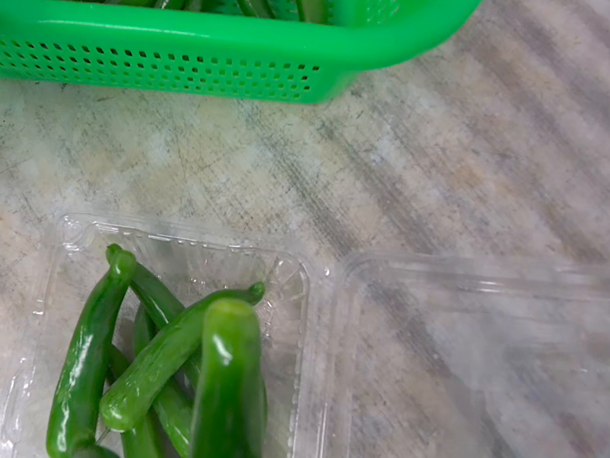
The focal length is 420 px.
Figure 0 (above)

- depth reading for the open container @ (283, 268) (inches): 9.8
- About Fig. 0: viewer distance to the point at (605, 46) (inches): 13.0
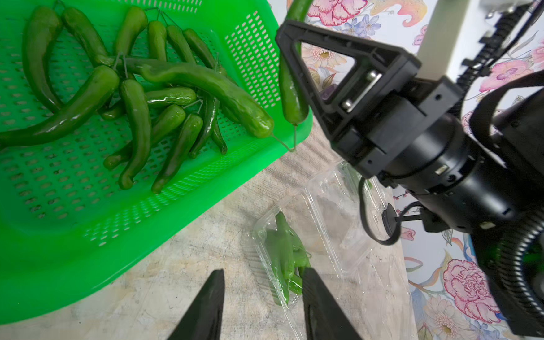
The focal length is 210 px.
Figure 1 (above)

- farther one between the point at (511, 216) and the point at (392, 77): point at (511, 216)
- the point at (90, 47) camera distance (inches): 7.3
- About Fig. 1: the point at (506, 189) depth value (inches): 5.5
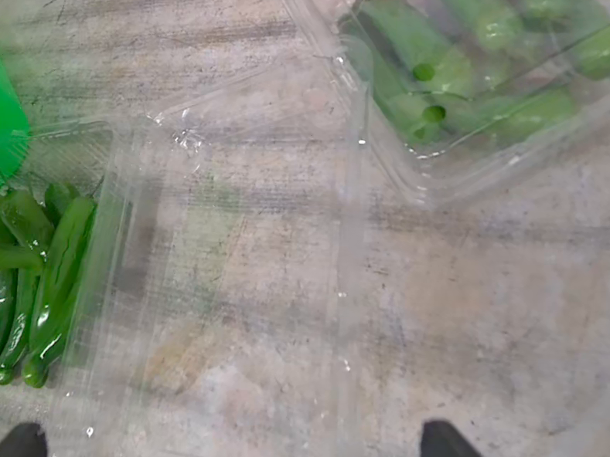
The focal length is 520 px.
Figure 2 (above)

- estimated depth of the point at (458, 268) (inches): 9.7
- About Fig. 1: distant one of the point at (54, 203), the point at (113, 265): point at (54, 203)
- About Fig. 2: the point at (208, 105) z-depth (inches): 12.9
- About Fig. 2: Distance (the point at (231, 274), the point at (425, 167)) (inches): 4.4
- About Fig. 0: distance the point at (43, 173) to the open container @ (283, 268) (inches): 6.1
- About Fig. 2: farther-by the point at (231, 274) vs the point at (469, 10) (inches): 1.5
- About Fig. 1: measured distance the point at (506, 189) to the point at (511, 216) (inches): 0.7
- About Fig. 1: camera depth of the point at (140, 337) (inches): 7.5
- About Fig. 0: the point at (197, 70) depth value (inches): 8.2
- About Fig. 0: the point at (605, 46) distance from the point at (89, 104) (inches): 13.4
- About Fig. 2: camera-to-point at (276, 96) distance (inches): 12.3
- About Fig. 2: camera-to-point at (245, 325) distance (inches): 10.6
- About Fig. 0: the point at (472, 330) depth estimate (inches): 10.3
